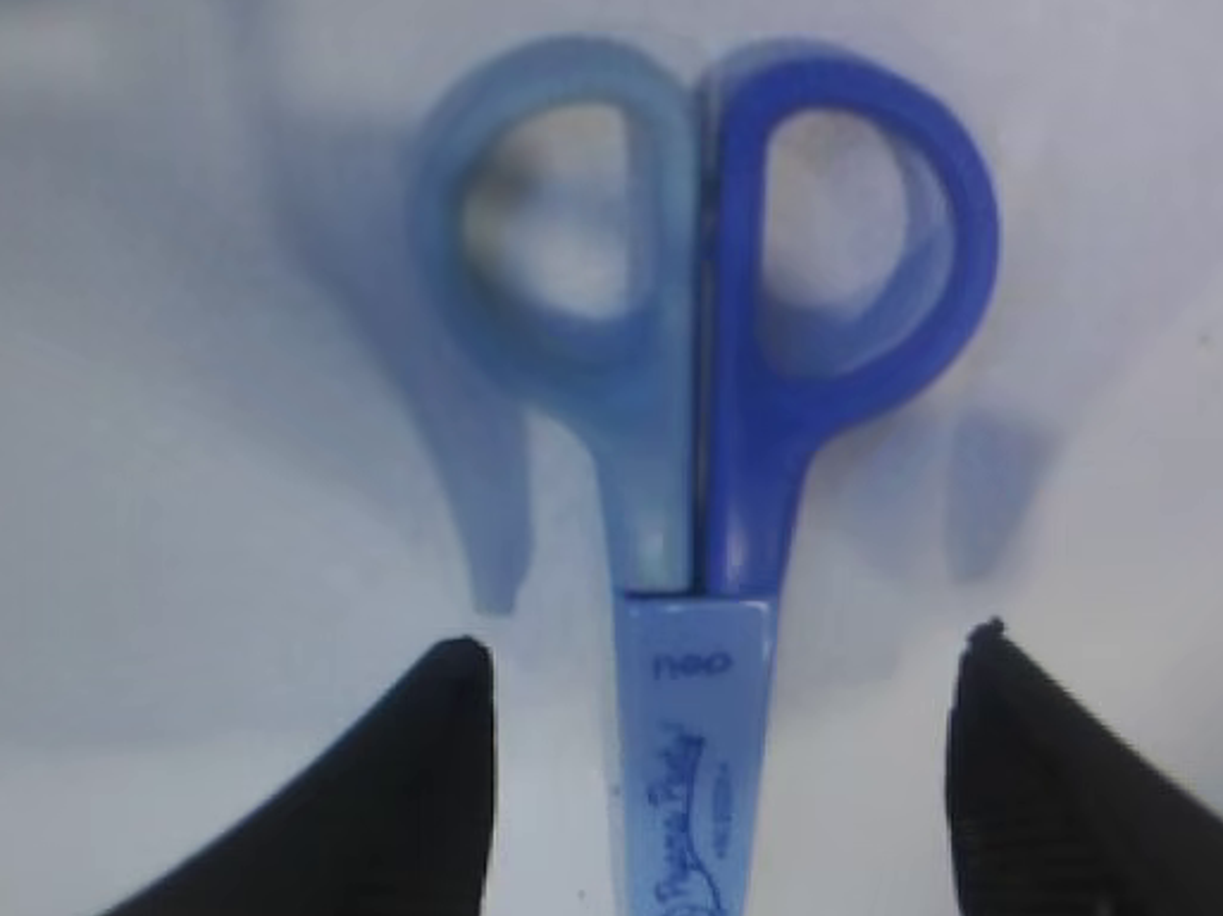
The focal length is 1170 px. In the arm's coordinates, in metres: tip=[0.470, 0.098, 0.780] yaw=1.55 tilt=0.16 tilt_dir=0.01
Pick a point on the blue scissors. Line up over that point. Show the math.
Blue scissors: at (706, 475)
Where the gripper would land: (724, 682)
Gap right in the picture ≈ -0.002 m
Gap up in the picture ≈ 0.025 m
Picture right, in the arm's axes = (cos(yaw), sin(yaw)) = (cos(1.55), sin(1.55)) = (0.021, 1.000)
Picture up, in the arm's axes = (-sin(yaw), cos(yaw)) = (-1.000, 0.021)
Move = gap right × picture right + gap up × picture up = -0.002 × (0.021, 1.000) + 0.025 × (-1.000, 0.021) = (-0.025, -0.001) m
Target = tip + move = (0.470, 0.098) + (-0.025, -0.001) = (0.445, 0.097) m
Length of the move = √((-0.025)² + (-0.001)²) = 0.025 m
Lined up before the move (within 0.02 m)? 0.025 ≥ 0.02, so no
